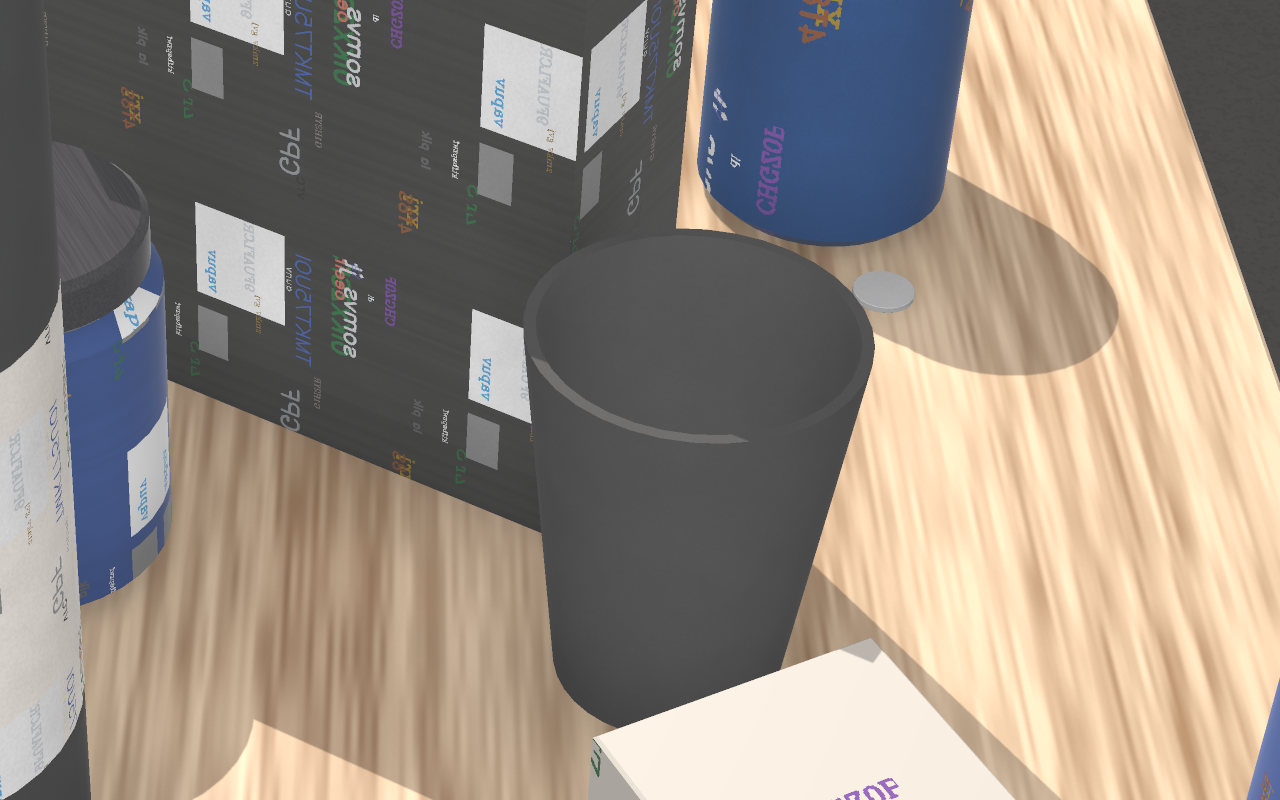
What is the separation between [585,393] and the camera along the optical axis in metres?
0.763

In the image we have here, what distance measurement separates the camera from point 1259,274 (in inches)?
99.44

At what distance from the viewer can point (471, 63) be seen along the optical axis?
2.441 ft

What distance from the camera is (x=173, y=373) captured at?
858 millimetres

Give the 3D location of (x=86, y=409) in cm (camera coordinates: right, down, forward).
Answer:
(-13.3, 0.2, 74.2)

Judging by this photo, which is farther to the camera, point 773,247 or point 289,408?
point 289,408

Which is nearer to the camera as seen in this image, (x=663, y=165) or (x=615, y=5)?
(x=615, y=5)

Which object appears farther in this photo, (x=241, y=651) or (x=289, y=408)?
(x=289, y=408)

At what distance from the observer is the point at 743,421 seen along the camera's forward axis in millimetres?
775

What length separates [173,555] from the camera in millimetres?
805

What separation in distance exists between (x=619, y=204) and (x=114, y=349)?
13.3 centimetres

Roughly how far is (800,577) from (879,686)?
6.7cm

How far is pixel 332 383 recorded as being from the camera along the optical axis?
2.719 ft

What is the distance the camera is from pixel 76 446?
2.452 ft

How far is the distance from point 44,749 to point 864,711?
7.16 inches

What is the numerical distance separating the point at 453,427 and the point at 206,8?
128 millimetres

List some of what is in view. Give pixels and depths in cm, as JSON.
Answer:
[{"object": "coin", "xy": [883, 291], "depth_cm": 91.4}]

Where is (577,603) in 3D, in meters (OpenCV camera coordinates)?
(-0.015, 0.049, 0.745)
